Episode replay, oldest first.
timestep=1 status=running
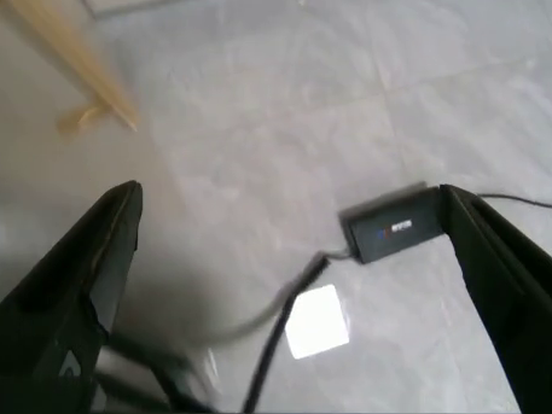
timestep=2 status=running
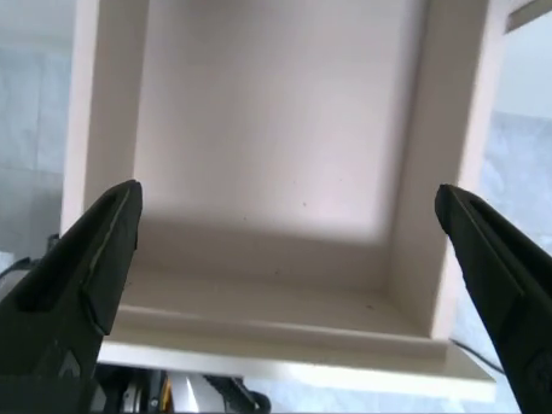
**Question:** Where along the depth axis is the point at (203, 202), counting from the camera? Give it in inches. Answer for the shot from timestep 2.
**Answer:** 18.7

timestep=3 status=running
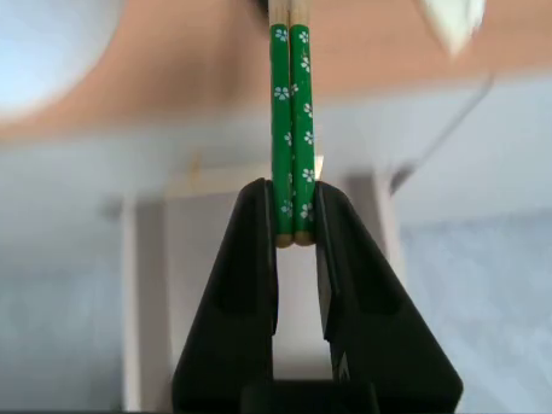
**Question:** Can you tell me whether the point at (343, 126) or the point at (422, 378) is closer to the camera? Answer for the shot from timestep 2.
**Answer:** point at (422, 378)

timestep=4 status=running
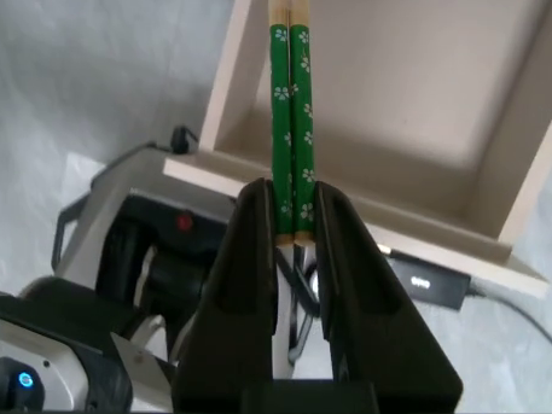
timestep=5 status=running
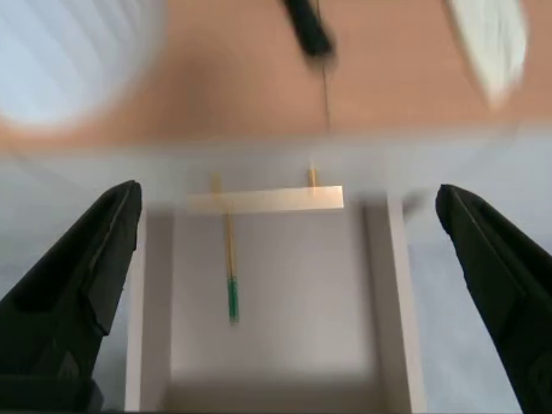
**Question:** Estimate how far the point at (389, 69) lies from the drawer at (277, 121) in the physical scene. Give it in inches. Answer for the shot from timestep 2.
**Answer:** 5.4

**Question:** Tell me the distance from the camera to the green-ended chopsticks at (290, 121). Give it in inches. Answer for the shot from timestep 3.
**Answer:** 5.9

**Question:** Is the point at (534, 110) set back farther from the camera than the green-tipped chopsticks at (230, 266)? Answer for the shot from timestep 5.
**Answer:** No.

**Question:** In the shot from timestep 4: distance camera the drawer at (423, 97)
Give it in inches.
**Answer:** 21.1

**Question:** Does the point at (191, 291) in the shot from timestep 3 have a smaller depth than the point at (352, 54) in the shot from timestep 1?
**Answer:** Yes.

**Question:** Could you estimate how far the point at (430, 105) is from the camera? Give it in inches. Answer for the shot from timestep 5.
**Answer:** 10.4

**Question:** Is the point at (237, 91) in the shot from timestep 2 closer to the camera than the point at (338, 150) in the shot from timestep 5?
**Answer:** No.

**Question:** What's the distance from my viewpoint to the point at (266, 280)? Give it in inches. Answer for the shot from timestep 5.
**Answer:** 25.1

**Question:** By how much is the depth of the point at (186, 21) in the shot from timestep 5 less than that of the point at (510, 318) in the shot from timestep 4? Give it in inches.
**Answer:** 23.3

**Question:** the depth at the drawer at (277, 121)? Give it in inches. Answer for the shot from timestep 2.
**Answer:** 18.2

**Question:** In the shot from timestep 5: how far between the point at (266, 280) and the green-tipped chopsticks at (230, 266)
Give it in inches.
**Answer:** 2.5

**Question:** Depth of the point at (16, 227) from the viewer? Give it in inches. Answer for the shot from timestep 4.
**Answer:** 46.4

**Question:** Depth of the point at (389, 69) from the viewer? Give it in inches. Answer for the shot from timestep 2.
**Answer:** 17.6

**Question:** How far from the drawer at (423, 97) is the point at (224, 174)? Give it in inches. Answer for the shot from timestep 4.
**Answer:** 11.9

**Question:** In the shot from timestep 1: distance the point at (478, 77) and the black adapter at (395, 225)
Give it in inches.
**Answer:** 14.6

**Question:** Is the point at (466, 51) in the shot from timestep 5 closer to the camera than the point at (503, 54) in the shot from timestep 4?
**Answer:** Yes.

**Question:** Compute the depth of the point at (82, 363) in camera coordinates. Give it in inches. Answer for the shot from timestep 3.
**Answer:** 37.9

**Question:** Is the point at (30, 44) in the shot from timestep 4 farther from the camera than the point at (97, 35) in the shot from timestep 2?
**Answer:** Yes.

